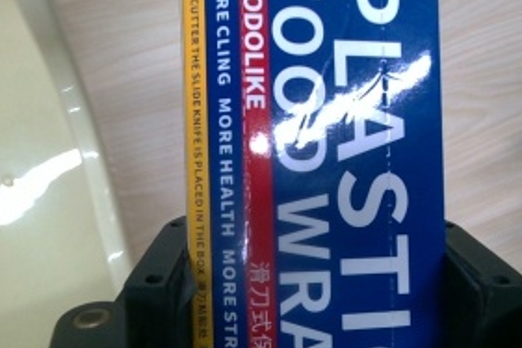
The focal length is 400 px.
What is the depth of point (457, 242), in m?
0.086
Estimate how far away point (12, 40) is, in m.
0.296
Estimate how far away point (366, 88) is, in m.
0.081
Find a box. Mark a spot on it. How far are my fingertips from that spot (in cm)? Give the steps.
Where the fingertips would meet: at (302, 244), depth: about 11.4 cm
Box: at (313, 80), depth: about 8.1 cm
Forward = object depth - fingertip depth = 8.1 - 11.4 = -3.3 cm
Right of the fingertips: about -0.1 cm
Down from the fingertips: about -3.5 cm
Straight-line distance = sqrt(forward^2 + right^2 + down^2) = sqrt((-3.3)^2 + (-0.1)^2 + (-3.5)^2) = 4.8 cm
